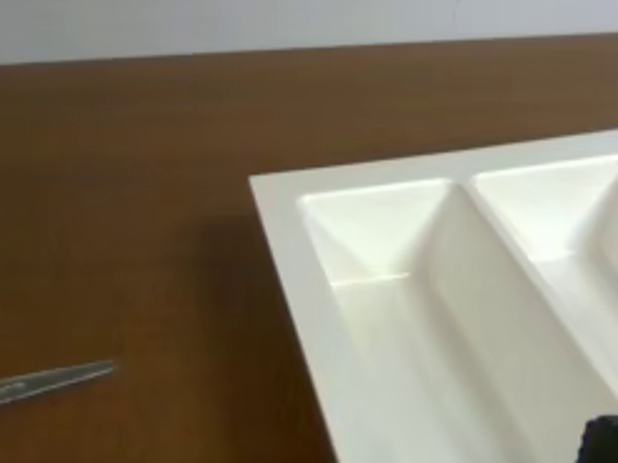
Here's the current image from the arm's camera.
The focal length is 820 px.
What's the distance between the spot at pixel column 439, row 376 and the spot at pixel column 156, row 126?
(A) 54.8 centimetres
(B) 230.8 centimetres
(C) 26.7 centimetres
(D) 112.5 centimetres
C

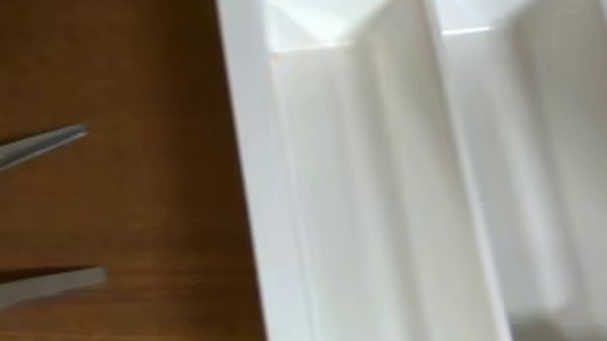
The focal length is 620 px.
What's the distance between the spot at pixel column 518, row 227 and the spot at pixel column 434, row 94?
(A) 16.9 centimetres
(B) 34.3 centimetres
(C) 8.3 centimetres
C

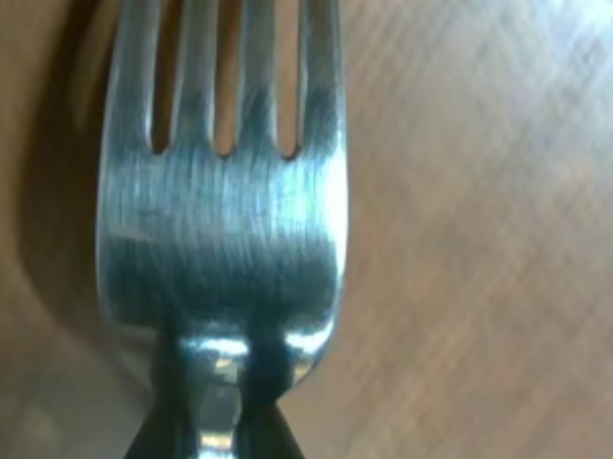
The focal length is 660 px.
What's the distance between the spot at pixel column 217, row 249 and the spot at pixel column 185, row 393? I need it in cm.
1.8 centimetres

